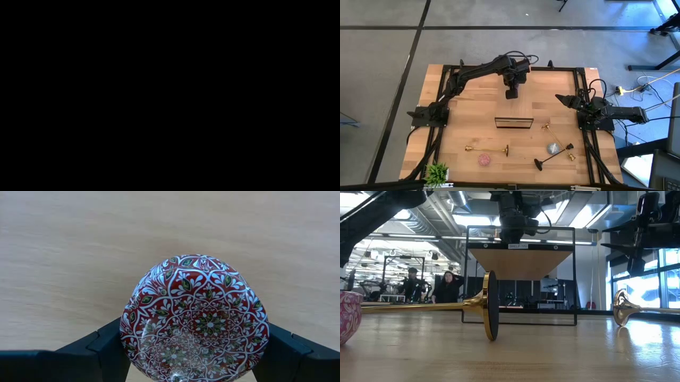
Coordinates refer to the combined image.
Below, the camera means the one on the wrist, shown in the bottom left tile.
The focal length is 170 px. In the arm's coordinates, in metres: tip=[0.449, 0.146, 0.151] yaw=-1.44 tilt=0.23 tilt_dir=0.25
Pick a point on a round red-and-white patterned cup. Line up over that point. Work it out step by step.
Round red-and-white patterned cup: pixel (195, 318)
Spot straight below the gripper: (187, 318)
Error right in the image: about 0.002 m
Error up in the image: about 0.012 m
Image right, in the arm's axes = (cos(yaw), sin(yaw)) = (cos(-1.44), sin(-1.44)) = (0.130, -0.991)
Image up, in the arm's axes = (-sin(yaw), cos(yaw)) = (0.991, 0.130)
Move = error right * image right + error up * image up = 0.002 * (0.130, -0.991) + 0.012 * (0.991, 0.130) = (0.012, 0.000) m
New position = tip + move = (0.449, 0.146) + (0.012, 0.000) = (0.461, 0.146) m
Distance to move = sqrt(0.012^2 + 0.000^2) = 0.012 m
Lined up to begin with (within 0.02 m)? 0.012 < 0.02, so yes
